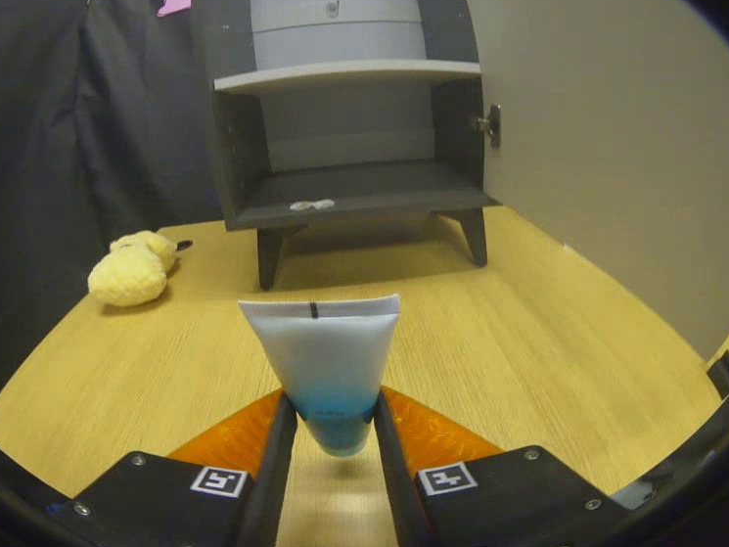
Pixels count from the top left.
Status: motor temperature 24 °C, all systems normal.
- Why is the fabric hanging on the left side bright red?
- The fabric hanging on the left is actually dark, close to black, not bright red.
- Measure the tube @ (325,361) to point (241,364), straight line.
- About 24.8 centimeters
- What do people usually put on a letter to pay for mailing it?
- A postage stamp
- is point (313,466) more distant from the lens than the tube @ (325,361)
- Yes
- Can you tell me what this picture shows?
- A gripper holds a squeeze tube above a light wooden surface, with a small grey cabinet on legs and a yellow plush toy in the background.
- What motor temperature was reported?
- 24 °C
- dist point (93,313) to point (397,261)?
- About 50.4 centimeters
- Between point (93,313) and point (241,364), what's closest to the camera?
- Point (241,364)
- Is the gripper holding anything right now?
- Yes, it is holding a translucent squeeze tube with a blue tint toward the bottom.
